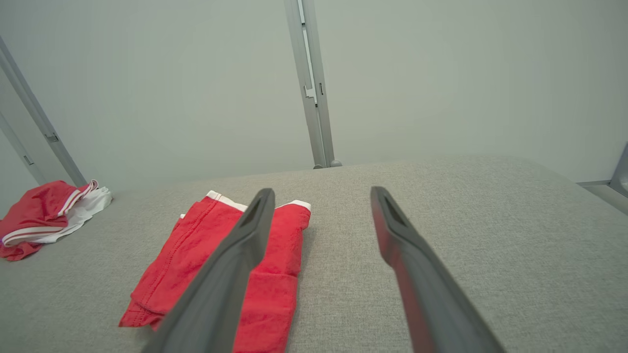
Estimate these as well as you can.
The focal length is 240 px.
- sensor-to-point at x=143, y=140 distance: 35 in
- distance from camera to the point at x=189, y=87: 30 in
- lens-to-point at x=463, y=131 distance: 30 in
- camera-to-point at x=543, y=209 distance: 12 in
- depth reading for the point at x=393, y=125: 31 in
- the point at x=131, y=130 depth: 34 in
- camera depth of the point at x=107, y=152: 36 in
